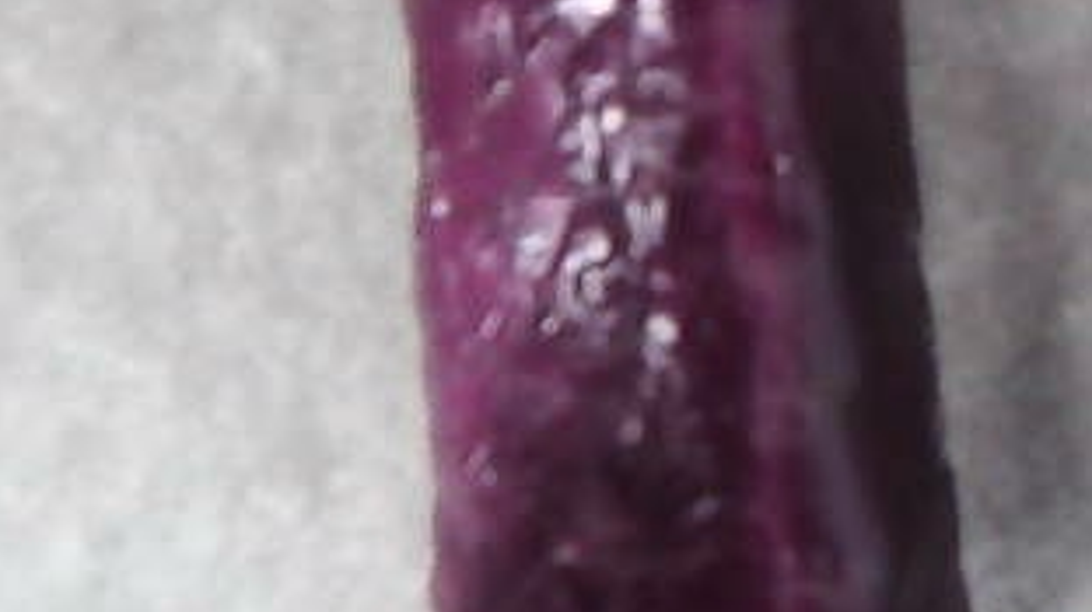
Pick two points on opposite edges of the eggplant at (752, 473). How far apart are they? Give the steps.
Real span ≈ 4.1 cm
Endpoints: (438, 489), (944, 464)
Apparent span = √((944 − 438)² + (489 − 464)²) = 507 px
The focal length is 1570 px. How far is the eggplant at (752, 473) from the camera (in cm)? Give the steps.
Depth = focal length × real span ÷ apparent span = 1570 × 4.1 ÷ 507 = 12.7 cm
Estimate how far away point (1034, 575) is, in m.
0.148
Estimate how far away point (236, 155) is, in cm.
15.2
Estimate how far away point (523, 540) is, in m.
0.120
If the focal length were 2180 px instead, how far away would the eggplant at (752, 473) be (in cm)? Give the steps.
Depth = focal length × real span ÷ apparent span = 2180 × 4.1 ÷ 507 = 17.6 cm
